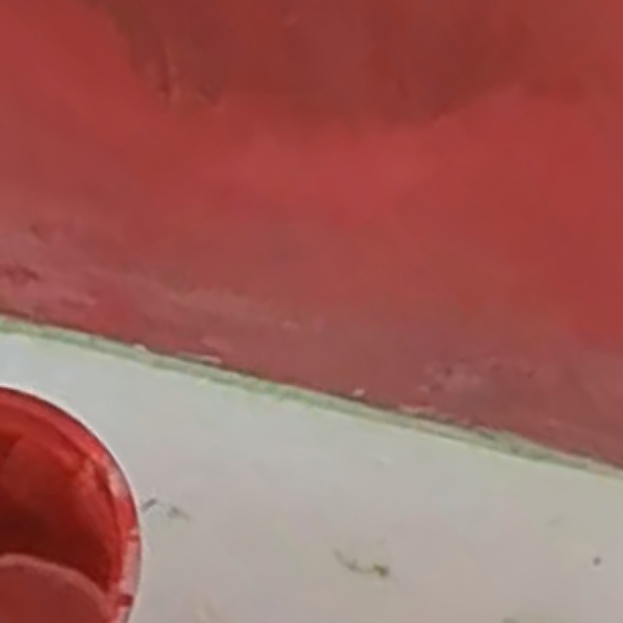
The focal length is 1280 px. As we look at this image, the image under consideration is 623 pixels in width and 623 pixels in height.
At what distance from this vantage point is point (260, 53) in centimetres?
37.0

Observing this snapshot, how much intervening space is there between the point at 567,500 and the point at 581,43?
342 millimetres

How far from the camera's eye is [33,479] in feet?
1.13

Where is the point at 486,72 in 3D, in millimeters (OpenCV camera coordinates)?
(49, -67, 355)

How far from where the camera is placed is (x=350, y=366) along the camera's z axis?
0.60m

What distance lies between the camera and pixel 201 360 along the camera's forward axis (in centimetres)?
65.2

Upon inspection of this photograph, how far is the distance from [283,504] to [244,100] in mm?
286

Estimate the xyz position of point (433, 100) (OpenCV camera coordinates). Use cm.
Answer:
(3.6, -6.2, 37.2)

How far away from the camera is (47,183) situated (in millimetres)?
501

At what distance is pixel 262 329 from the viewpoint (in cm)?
58.3

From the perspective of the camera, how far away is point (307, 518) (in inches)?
24.75

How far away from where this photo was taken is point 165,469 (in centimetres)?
63.9

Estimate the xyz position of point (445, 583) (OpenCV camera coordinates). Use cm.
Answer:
(6.5, 13.2, 61.7)

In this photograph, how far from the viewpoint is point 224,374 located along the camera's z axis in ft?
2.14

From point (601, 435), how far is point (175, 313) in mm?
208

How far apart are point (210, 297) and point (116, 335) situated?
110mm
